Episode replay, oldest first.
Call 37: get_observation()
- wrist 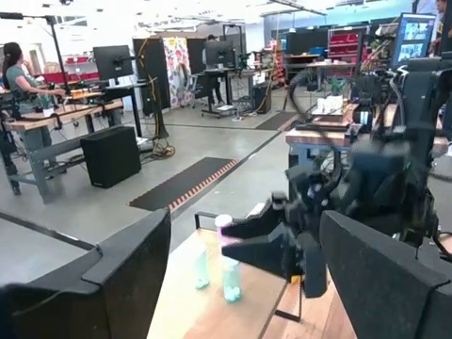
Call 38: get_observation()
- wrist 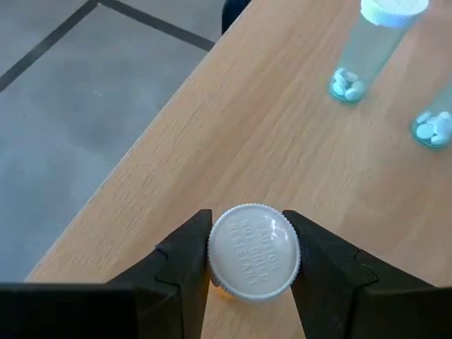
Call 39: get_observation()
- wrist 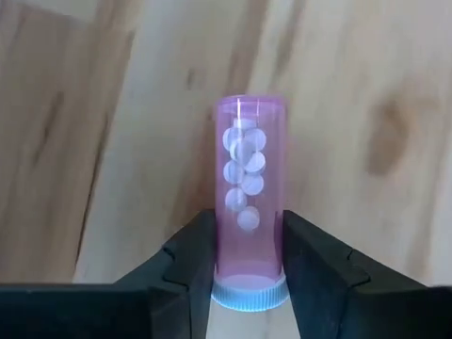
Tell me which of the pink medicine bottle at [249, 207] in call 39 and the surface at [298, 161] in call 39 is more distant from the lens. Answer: The surface at [298, 161] in call 39, I'd say.
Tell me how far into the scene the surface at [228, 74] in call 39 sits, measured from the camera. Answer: I'd say 12 centimetres.
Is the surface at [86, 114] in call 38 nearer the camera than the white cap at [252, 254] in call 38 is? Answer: no
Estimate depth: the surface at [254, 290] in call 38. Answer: The depth is 8 centimetres.
